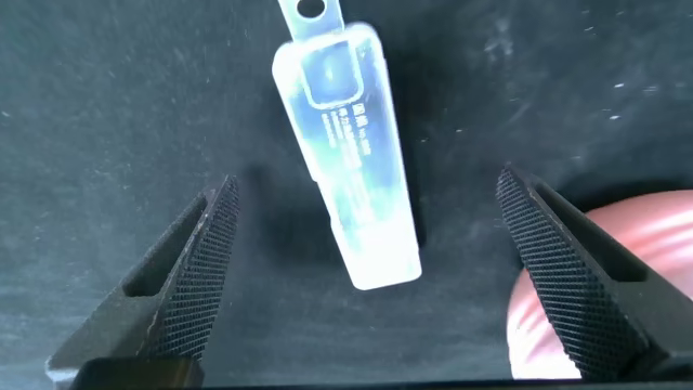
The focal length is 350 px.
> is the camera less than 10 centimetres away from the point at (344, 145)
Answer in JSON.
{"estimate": false}
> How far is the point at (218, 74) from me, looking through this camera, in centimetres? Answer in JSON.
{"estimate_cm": 12.2}
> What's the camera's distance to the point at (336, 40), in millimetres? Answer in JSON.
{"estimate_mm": 106}
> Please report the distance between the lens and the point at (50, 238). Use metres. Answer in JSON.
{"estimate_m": 0.166}
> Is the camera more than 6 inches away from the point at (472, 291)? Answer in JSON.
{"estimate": true}
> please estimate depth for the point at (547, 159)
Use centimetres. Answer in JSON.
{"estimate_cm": 15.0}
